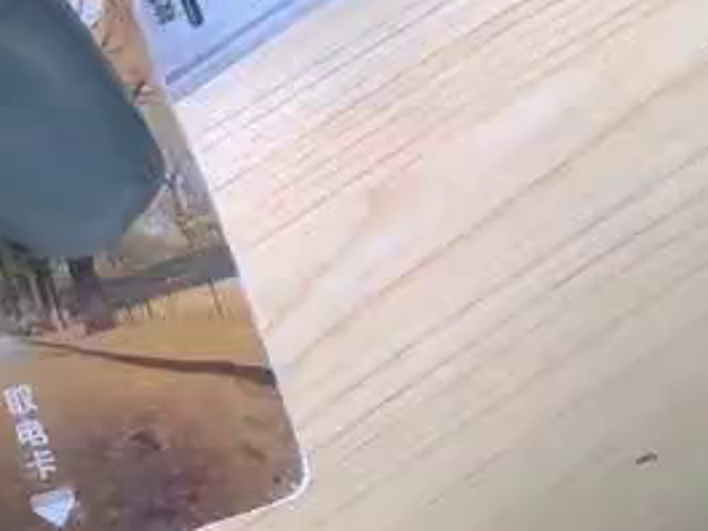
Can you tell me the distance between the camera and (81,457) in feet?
0.386

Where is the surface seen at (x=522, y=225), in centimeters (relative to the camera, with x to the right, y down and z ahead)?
(3.3, -0.8, 25.3)

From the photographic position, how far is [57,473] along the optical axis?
11.6cm

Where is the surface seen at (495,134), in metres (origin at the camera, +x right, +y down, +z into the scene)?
(0.026, -0.025, 0.239)

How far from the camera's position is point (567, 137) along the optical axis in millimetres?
250

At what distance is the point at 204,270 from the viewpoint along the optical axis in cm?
13.0

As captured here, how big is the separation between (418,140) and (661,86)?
61 mm

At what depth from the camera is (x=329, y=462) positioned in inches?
9.80

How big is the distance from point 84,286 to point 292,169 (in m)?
0.095

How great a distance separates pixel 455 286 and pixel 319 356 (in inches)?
1.33

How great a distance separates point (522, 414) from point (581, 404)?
0.73 inches

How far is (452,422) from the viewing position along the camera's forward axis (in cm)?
26.6

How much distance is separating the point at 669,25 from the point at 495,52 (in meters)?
0.043

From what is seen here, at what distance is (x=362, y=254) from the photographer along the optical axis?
0.760ft

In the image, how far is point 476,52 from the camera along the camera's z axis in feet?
0.748

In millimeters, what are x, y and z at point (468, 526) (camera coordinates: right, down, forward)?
(26, 63, 286)

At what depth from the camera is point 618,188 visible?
0.870 feet
